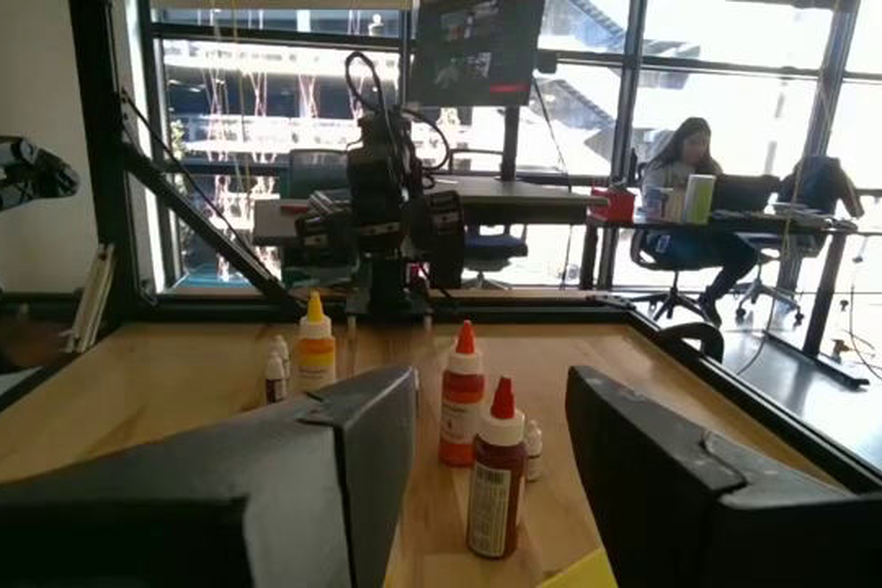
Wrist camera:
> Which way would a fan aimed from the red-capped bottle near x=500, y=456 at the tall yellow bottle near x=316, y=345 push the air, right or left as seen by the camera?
left
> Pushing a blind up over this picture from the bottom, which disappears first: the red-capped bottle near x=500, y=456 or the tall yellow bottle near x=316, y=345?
the red-capped bottle
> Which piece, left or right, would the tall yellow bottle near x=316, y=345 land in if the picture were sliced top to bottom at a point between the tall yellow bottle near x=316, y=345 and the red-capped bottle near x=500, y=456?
left
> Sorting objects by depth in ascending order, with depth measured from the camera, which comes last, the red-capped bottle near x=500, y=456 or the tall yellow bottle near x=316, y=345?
the tall yellow bottle
